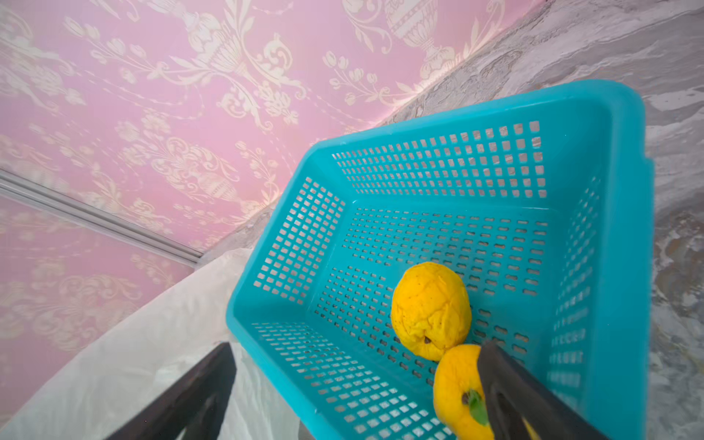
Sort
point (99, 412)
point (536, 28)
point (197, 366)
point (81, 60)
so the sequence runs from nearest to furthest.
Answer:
point (197, 366)
point (99, 412)
point (536, 28)
point (81, 60)

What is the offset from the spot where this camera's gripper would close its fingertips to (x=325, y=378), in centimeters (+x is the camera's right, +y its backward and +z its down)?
(-2.4, -12.3, 8.4)

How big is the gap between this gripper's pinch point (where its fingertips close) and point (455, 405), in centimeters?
11.5

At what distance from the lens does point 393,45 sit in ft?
1.38

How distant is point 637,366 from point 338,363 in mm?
217

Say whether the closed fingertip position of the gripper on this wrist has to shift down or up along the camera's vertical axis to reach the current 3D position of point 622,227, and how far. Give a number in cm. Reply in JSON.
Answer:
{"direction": "up", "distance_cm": 4.5}

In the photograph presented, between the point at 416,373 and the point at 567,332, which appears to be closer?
the point at 567,332

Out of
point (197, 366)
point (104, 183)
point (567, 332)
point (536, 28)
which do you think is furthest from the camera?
point (104, 183)

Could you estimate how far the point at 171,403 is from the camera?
0.07 metres

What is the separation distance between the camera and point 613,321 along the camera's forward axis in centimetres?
10.6

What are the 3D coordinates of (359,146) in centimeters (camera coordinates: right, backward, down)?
(0.7, -31.3, -8.1)

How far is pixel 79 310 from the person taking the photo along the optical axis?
589mm

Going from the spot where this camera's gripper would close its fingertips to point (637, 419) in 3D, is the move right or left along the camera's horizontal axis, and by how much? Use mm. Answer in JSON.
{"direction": "right", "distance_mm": 107}

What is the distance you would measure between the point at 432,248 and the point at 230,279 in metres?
0.28

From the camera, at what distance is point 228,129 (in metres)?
0.52

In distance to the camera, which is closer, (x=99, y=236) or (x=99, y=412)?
(x=99, y=412)

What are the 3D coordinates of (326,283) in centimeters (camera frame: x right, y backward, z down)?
(-4.1, -37.2, 9.7)

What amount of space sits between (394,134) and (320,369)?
23.1 cm

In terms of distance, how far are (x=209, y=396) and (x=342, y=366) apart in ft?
0.63

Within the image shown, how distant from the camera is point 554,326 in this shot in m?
0.18

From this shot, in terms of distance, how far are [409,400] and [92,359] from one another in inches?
11.45

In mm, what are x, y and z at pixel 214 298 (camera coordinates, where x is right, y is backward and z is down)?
(-182, -321, 103)

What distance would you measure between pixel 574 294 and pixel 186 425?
0.653 ft

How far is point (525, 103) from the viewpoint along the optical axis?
0.593 feet

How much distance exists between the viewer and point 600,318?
0.358 ft

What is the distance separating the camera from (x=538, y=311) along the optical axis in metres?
0.20

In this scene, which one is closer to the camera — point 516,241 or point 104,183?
point 516,241
